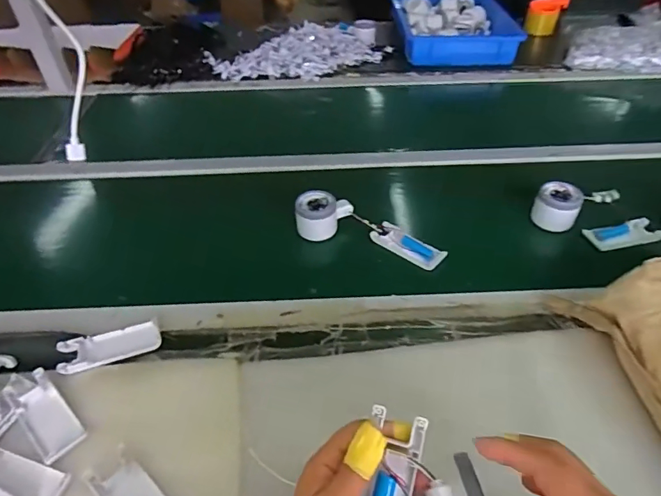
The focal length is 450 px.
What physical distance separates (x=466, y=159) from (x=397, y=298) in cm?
45.2

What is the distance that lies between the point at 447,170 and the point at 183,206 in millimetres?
500

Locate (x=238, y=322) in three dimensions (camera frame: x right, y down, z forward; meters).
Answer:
(-0.112, 0.090, 0.544)

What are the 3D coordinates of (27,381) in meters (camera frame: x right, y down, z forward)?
(-0.313, 0.138, 0.463)

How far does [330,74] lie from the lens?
107.7 cm

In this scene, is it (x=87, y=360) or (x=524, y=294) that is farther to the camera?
(x=524, y=294)

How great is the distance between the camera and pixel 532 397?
1.606 ft

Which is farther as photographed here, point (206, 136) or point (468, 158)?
point (206, 136)

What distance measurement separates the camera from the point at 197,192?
0.784 m

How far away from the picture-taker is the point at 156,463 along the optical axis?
399mm

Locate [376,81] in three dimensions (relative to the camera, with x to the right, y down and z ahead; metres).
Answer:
(0.109, -0.397, 1.071)

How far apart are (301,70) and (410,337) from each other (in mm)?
762

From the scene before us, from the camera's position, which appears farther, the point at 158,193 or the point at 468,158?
the point at 468,158

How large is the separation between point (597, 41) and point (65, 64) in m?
1.254

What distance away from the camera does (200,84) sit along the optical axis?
1.052m

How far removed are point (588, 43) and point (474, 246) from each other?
63.3 cm

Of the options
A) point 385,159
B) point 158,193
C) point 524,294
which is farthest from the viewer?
point 385,159

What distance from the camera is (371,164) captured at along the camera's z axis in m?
0.897

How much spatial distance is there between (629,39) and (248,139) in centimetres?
99.6

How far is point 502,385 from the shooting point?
506 mm

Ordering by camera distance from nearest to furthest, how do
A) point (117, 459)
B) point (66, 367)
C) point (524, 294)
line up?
point (117, 459) → point (66, 367) → point (524, 294)

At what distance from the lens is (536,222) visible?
0.674 metres

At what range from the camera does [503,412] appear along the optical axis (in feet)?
1.632
